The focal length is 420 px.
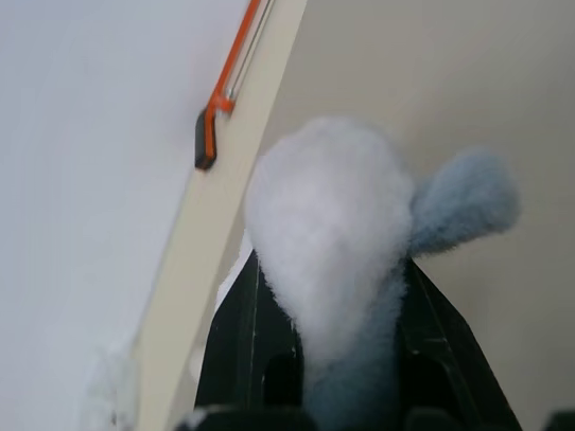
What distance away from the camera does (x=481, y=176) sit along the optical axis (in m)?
0.07

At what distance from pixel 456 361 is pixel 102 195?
0.59 m

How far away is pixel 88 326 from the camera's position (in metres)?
0.60

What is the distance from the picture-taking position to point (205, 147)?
559 millimetres

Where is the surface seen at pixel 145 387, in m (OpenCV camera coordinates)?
(-0.187, 0.227, 0.551)

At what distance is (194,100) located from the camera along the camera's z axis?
0.58 metres

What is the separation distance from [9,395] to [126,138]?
1.314ft

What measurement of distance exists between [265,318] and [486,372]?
3.4 centimetres

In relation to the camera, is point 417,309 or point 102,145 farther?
point 102,145

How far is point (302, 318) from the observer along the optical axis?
0.06 meters

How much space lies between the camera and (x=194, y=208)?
0.58 meters

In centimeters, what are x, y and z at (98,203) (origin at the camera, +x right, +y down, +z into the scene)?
(-26.2, -1.6, 57.4)

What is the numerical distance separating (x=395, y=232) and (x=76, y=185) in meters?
0.58

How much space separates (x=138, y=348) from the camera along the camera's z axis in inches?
23.87

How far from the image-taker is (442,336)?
0.06m

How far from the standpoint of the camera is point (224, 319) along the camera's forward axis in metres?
0.06

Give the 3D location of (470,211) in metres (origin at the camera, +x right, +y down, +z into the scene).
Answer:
(0.029, -0.001, 0.065)

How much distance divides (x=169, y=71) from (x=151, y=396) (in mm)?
427

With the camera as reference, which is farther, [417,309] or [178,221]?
[178,221]

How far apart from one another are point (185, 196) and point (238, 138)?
16.8 centimetres

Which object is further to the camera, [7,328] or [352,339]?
[7,328]
